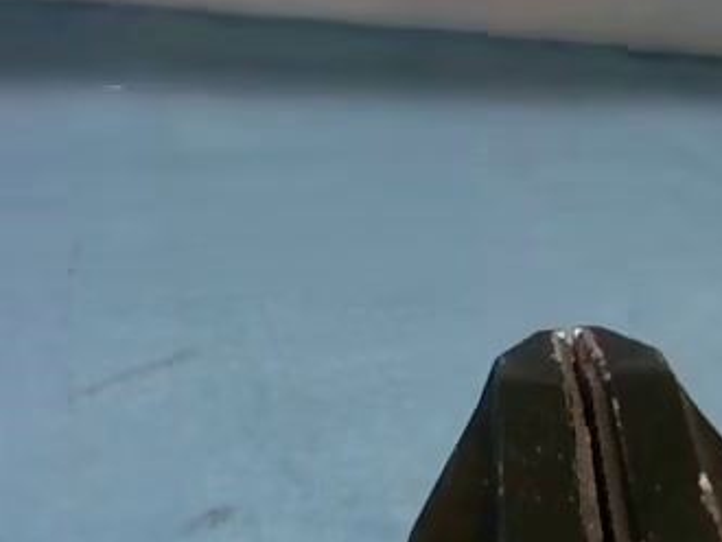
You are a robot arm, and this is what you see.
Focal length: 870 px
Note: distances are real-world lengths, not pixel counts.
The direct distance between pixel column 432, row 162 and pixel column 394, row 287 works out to 0.11 meters.
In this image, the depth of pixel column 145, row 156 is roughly 0.39 meters.
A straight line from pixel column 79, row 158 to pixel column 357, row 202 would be 0.12 meters long.
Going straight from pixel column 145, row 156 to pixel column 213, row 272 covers 0.09 meters.
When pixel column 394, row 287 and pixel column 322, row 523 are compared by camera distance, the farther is pixel column 394, row 287.
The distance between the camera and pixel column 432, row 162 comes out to 0.43 meters.
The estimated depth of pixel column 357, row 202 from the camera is 0.39 meters.
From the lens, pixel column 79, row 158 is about 0.37 meters away.
